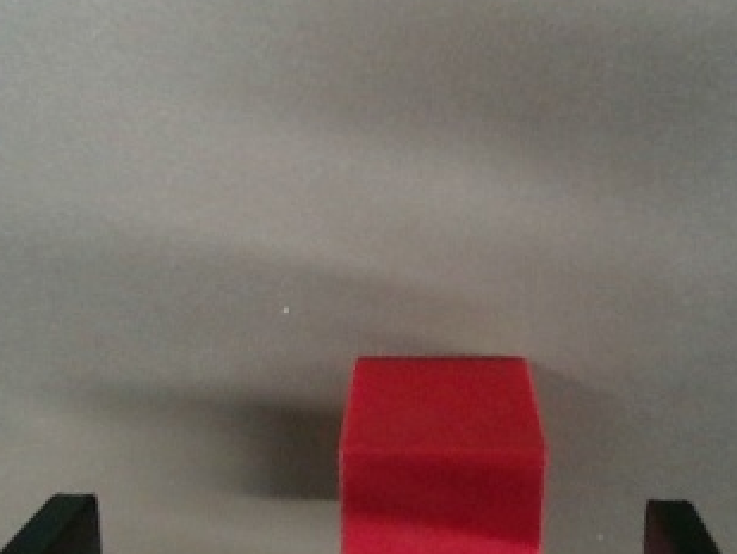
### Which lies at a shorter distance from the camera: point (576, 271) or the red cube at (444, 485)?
The red cube at (444, 485)

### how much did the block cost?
i can't tell what it cost from a photo.

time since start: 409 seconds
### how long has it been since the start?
it's been 409 seconds since the start.

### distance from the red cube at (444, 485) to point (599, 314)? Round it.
5 cm

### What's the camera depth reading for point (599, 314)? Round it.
18 cm

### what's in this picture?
a red block sits on a plain greyish surface, with the dark tips of a gripper showing at the bottom corners.

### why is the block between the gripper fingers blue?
it's actually red, not blue.

